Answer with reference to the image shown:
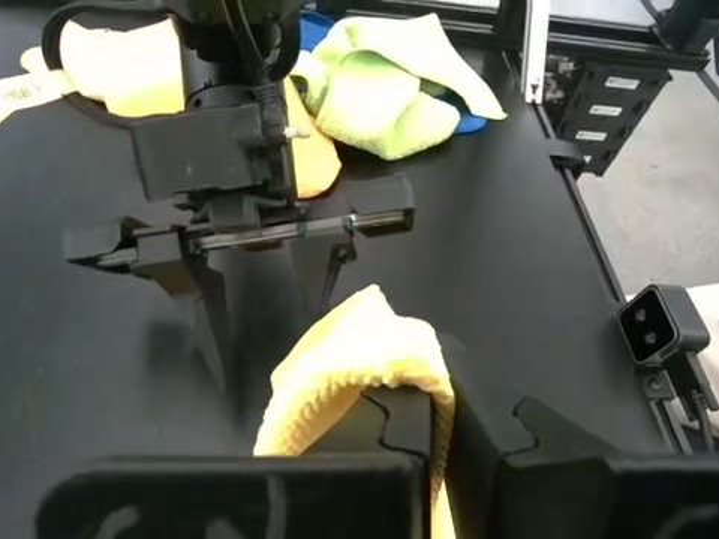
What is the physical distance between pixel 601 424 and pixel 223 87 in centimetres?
29.8

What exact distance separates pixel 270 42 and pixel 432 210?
0.659 ft

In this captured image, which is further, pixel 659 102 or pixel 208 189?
pixel 659 102

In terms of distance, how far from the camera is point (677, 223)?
5.606ft

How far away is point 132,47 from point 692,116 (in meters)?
2.528

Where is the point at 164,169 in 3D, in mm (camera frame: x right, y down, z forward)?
(-82, -42, 208)

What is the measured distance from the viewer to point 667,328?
0.979 feet

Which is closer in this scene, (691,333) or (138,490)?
(138,490)

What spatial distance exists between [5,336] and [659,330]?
1.352 ft

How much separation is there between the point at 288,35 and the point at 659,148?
220.5 centimetres

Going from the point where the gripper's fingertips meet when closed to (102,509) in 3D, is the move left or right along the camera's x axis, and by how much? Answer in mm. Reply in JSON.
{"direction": "left", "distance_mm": 35}

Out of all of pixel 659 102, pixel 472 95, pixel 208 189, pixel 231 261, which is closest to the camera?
pixel 208 189

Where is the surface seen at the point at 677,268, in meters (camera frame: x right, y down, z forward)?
(1.075, -0.003, 1.572)

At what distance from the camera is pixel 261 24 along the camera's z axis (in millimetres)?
235

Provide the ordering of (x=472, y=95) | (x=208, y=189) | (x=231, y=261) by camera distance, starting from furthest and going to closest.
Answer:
(x=472, y=95) → (x=231, y=261) → (x=208, y=189)

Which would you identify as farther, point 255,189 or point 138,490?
point 255,189

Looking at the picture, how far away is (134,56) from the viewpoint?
1.482ft

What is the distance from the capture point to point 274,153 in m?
0.234

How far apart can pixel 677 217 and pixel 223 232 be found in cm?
194.8

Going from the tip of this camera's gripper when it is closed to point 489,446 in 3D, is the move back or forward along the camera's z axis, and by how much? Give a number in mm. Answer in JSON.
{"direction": "back", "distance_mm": 46}

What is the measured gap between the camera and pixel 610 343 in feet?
1.113

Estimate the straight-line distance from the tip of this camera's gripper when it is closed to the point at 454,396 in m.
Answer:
0.030

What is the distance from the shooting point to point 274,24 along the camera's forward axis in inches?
9.49

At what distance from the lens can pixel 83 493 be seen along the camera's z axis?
36 millimetres

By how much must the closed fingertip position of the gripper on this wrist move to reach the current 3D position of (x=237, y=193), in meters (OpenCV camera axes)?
(-0.076, -0.057, 0.134)

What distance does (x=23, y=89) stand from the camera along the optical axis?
44.5cm

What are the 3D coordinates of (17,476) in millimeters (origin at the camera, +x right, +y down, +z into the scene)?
(-178, 108, 259)
